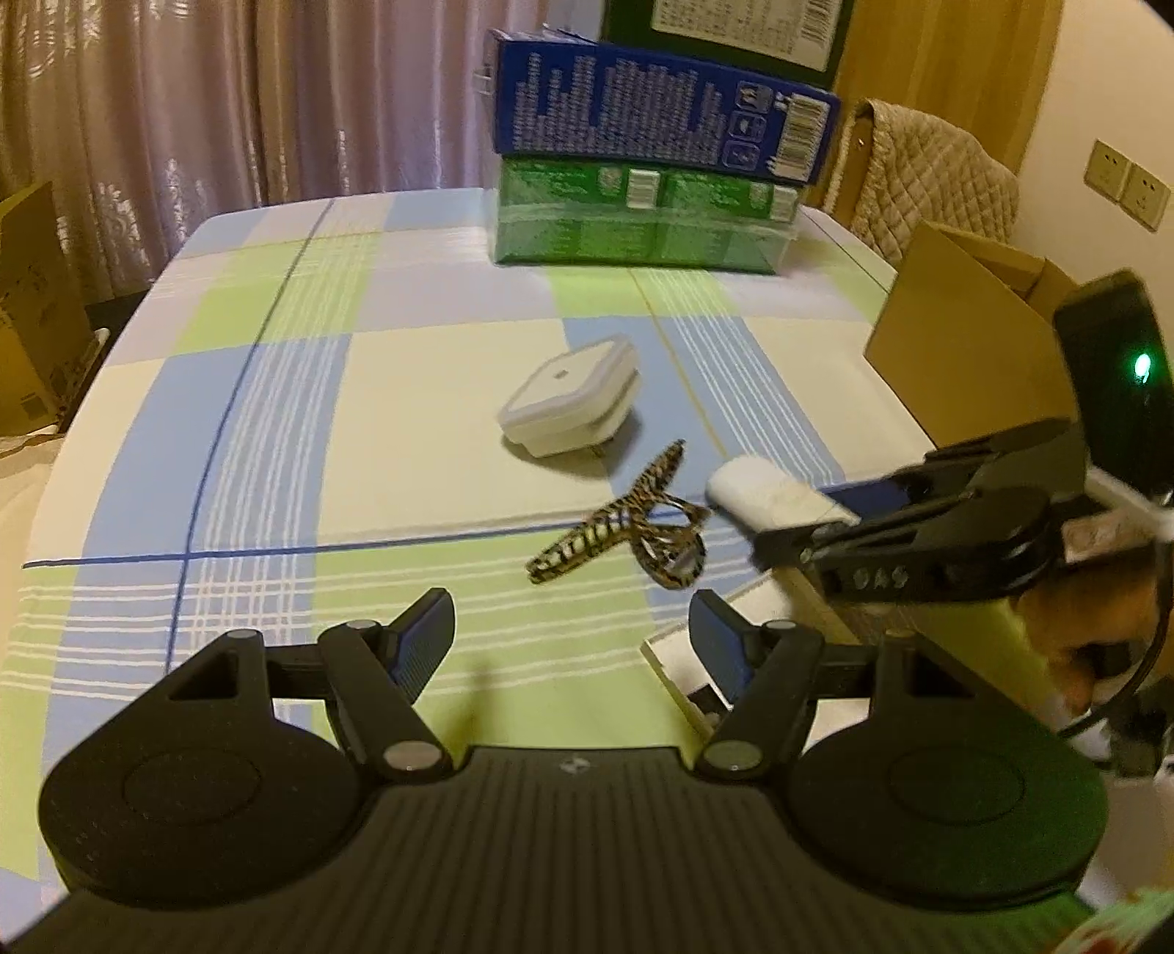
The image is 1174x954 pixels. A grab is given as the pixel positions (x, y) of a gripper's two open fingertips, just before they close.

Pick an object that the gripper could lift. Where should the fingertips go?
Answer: [[611, 494], [693, 571]]

